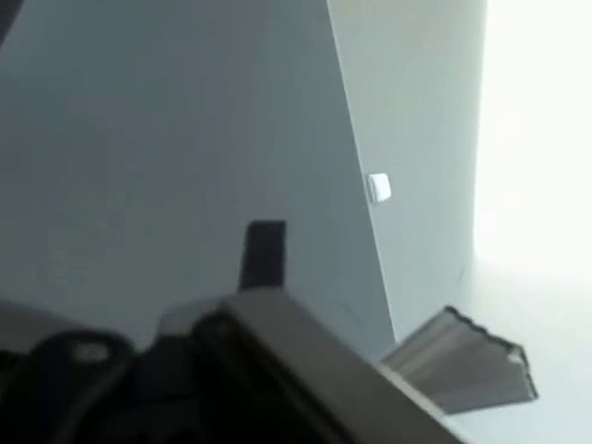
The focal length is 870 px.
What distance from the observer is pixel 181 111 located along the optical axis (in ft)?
0.65

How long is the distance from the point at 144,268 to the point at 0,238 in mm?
34

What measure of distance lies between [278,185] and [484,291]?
48.1 centimetres

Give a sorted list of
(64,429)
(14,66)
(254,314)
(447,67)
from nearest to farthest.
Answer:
(64,429) < (254,314) < (14,66) < (447,67)

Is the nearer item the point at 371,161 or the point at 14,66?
the point at 14,66

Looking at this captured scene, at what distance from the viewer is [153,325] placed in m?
0.20

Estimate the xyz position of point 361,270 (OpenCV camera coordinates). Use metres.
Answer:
(0.015, 0.011, 0.203)

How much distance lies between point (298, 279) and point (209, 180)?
0.03m

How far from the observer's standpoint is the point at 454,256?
2.142 ft

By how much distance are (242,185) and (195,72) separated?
0.092ft

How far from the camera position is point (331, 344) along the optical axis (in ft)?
0.35

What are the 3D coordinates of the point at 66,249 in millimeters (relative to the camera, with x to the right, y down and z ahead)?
(-53, 6, 201)

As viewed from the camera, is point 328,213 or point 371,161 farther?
point 371,161

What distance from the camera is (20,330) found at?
0.667 feet

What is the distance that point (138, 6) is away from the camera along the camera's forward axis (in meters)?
0.20

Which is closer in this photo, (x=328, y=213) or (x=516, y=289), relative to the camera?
(x=328, y=213)

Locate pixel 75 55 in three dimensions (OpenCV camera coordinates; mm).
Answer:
(-50, -38, 198)

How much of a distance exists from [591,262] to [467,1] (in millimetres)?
216

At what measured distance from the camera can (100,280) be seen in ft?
0.66

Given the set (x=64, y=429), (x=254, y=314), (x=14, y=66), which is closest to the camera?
(x=64, y=429)

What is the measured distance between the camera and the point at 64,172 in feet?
0.66

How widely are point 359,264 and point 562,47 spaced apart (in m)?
0.50

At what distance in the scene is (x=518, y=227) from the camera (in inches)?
25.71
